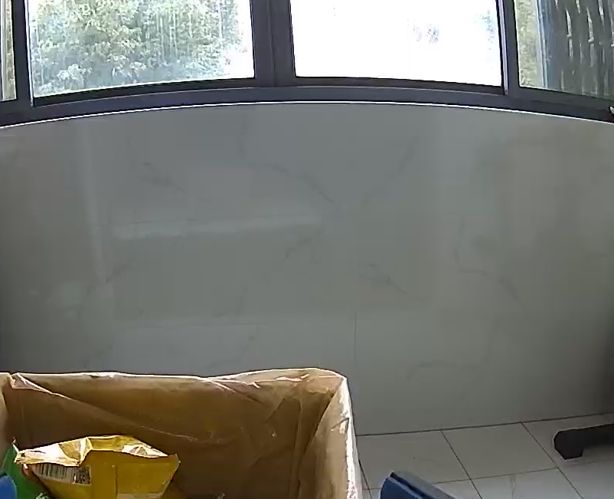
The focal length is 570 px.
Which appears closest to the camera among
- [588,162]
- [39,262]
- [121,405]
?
[121,405]

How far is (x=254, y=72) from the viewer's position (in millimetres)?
1595

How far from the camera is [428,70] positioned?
5.425 feet

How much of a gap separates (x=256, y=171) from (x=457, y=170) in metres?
0.56

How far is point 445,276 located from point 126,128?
97.1cm

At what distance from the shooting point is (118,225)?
4.857 ft

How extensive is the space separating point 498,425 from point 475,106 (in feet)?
3.23

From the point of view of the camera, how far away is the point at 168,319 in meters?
1.55

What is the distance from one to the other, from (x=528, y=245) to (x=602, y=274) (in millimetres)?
308

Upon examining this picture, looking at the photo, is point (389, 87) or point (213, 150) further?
point (389, 87)

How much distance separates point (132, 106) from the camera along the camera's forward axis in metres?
1.50

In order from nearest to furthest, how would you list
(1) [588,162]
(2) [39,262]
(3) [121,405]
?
(3) [121,405] → (2) [39,262] → (1) [588,162]

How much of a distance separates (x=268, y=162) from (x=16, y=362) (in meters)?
0.94

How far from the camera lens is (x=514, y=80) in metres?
1.66

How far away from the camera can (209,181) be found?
4.894 feet

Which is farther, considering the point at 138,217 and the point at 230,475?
the point at 138,217

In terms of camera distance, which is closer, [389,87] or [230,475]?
[230,475]

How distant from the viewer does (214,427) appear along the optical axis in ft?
1.44

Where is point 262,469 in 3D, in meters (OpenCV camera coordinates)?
(-0.033, 0.177, 0.439)

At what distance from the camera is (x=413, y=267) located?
161.3 centimetres

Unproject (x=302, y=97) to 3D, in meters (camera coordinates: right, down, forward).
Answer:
(-0.003, -0.430, 1.588)

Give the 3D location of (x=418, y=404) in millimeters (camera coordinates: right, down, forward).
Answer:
(356, 465, 1708)

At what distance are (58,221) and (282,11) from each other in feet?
2.88
